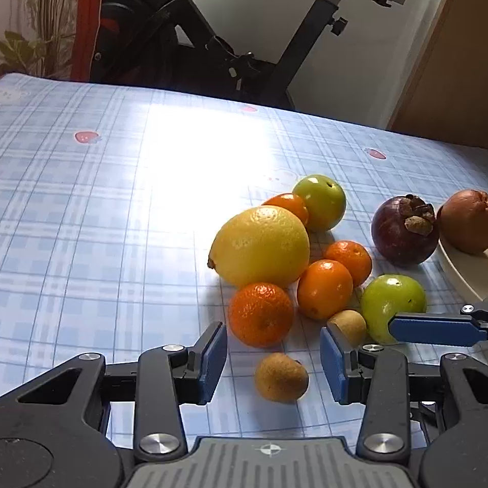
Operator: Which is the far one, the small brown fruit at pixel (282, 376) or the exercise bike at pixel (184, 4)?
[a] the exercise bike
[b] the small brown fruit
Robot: [a]
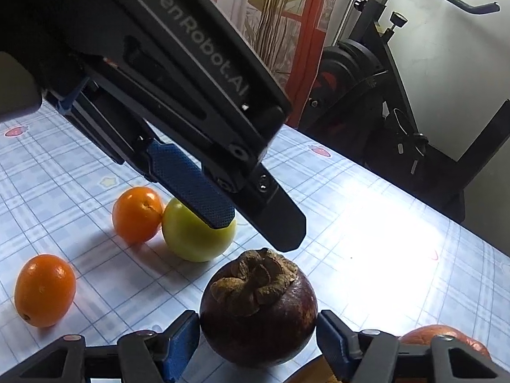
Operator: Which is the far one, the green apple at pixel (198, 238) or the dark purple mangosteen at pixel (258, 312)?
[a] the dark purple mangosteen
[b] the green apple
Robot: [b]
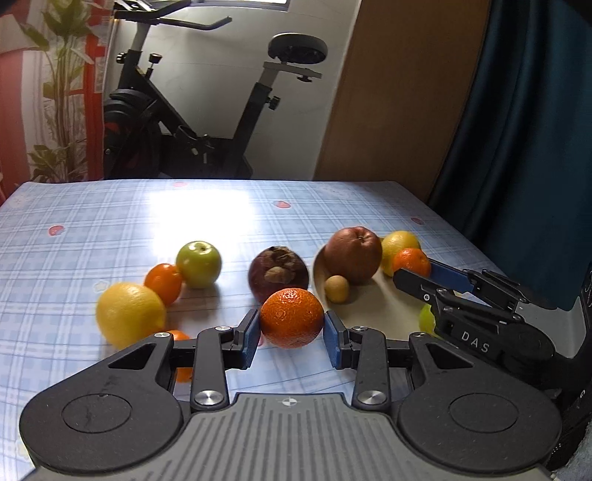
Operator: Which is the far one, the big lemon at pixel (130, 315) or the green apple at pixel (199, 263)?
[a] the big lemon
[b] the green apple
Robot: [b]
